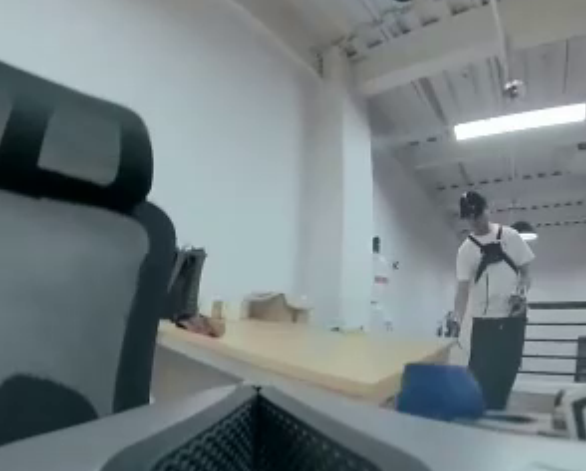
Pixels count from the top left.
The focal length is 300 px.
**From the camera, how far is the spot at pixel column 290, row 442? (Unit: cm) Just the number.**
8.4

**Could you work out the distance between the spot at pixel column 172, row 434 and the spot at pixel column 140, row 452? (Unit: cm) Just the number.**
1.1

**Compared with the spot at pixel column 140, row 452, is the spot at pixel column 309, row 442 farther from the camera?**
yes

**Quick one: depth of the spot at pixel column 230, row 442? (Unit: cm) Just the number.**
8.2

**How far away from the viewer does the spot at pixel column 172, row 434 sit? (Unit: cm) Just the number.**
6.7

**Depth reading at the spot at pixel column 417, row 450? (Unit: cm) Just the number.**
6.5

